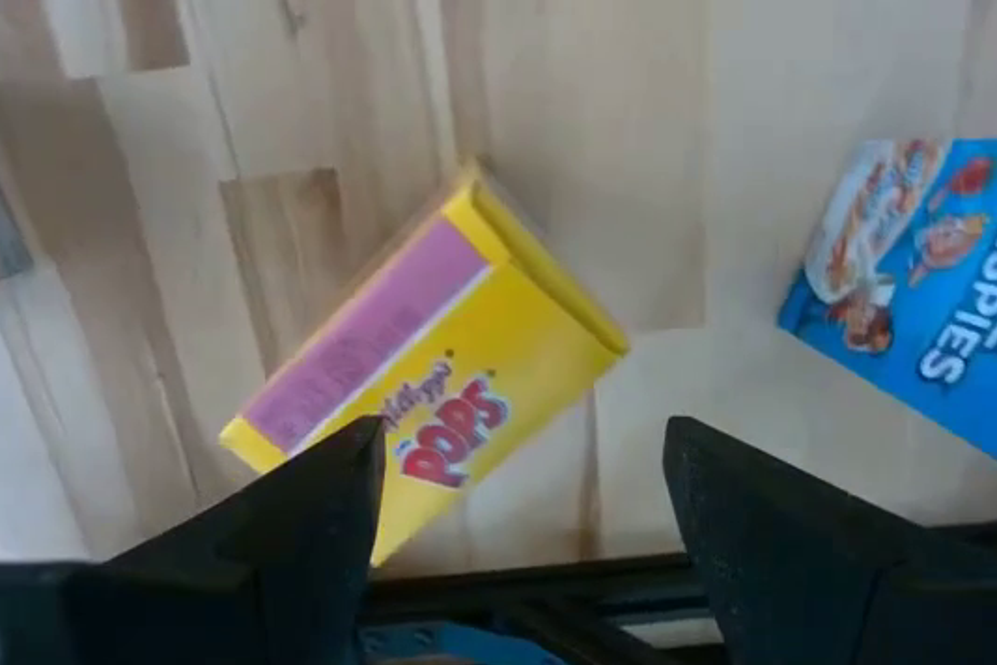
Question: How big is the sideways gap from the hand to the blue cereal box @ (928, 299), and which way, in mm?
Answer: Approximately 115 mm to the right.

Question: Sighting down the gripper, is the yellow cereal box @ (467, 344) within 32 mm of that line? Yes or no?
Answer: yes

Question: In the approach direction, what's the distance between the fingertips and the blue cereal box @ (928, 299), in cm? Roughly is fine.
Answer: Something like 6 cm.

